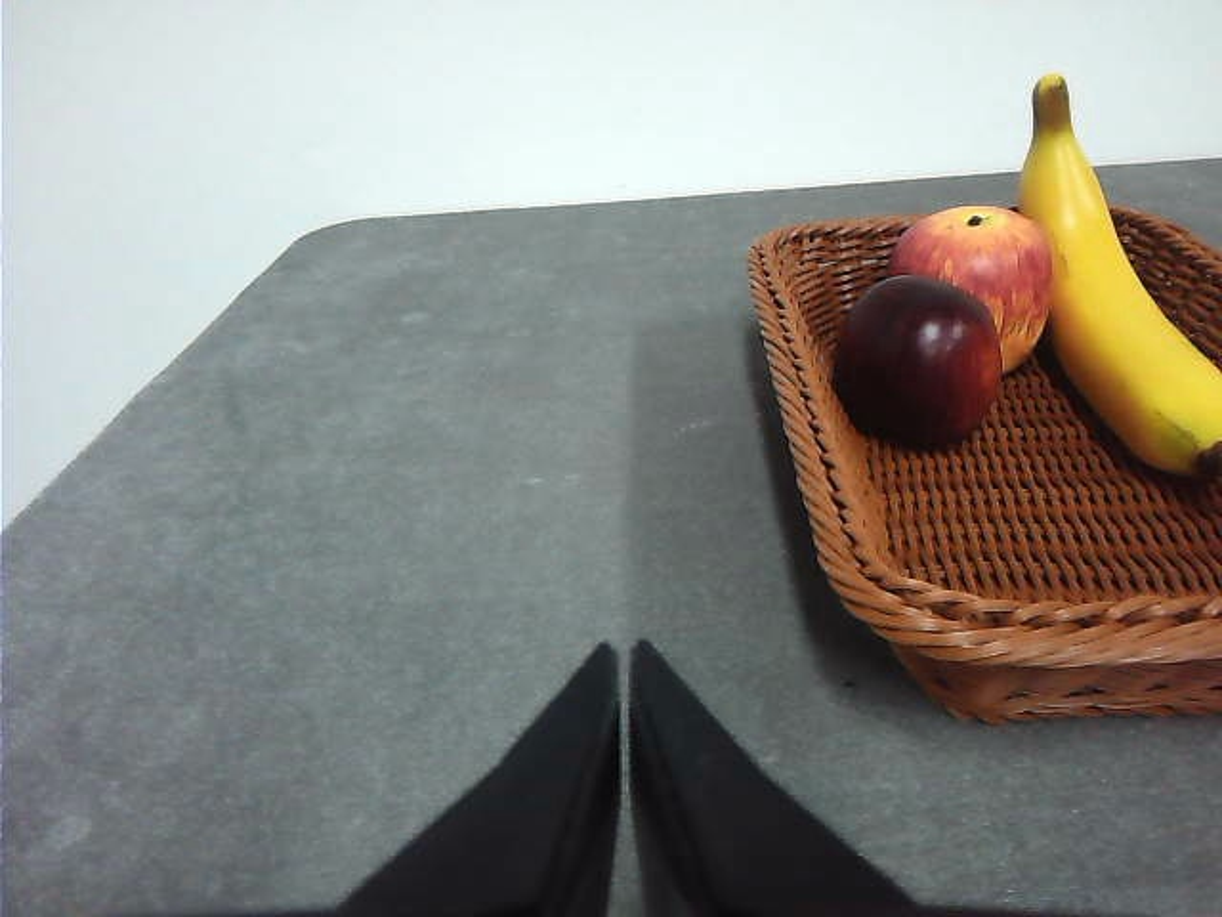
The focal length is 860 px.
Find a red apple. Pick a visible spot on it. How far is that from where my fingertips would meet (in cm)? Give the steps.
Where the fingertips would meet: at (632, 668), depth ≈ 12.3 cm
Red apple: at (986, 249), depth ≈ 35.7 cm
Ahead = object depth - fingertip depth = 35.7 - 12.3 = 23.4 cm
Right of the fingertips ≈ 14.7 cm
Down from the fingertips ≈ -11.6 cm
Straight-line distance = √(ahead² + right² + down²) = √(23.4² + 14.7² + (-11.6)²) = 30.0 cm
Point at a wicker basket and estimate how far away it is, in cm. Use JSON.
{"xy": [1037, 572], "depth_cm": 28.2}
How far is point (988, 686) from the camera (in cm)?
22.8
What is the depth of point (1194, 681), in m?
0.230
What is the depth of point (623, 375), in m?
0.447
